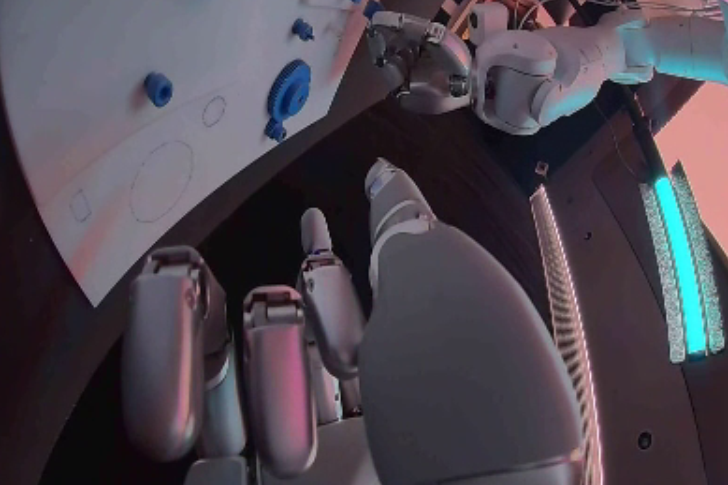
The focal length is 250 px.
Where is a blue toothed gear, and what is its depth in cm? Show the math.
Pixel: (289, 90)
Endpoints: (267, 135), (303, 63)
Apparent size = sqrt((303 - 267)^2 + (135 - 63)^2) = 80 px
Real size ≈ 7.6 cm
Distance from the camera = focal length * real size / apparent size = 250 * 7.6 / 80 = 23.8 cm
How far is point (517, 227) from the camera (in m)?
2.08
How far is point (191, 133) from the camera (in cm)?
15.4
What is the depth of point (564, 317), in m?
1.53
